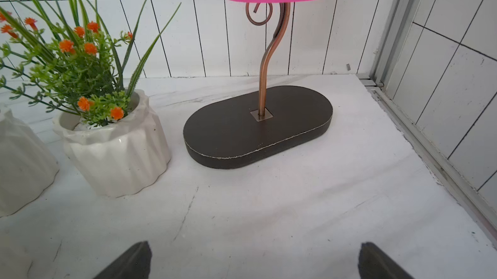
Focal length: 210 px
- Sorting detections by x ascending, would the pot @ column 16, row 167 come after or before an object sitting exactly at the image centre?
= before
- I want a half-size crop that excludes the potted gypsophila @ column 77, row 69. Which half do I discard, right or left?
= left
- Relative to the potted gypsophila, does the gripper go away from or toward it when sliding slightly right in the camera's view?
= away from
